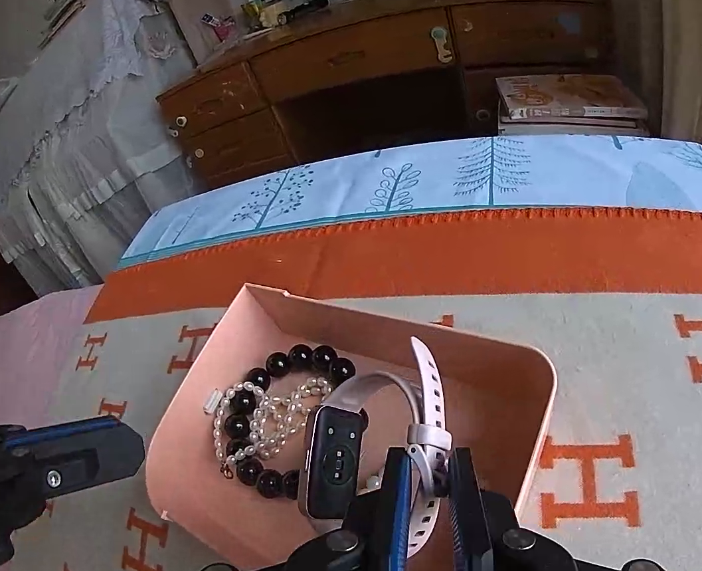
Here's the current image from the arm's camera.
What's the depth to the spot at pixel [135, 510]? Measure in millimetres.
220 millimeters
How far does the spot at pixel [661, 154] lie from the point of view of this shot? Measure in millimetres.
270 millimeters
Give the depth of the spot at pixel [212, 94] relative to the camera. Measure in millimetres.
1009 millimeters
Let me know the depth of the spot at pixel [199, 426]. Measure in millimetres.
212 millimeters
the depth at the spot at pixel [485, 135]? Measure in millimetres.
924 millimeters
dist the spot at pixel [485, 135] to the spot at pixel [135, 510]? Measure in millimetres.
992 millimeters
What distance is there between the spot at pixel [661, 154] and the spot at pixel [210, 153]? Measure in millimetres.
1174 millimeters
Find the distance between the spot at pixel [113, 160] and the camera. Measure in millimetres.
1128 millimeters
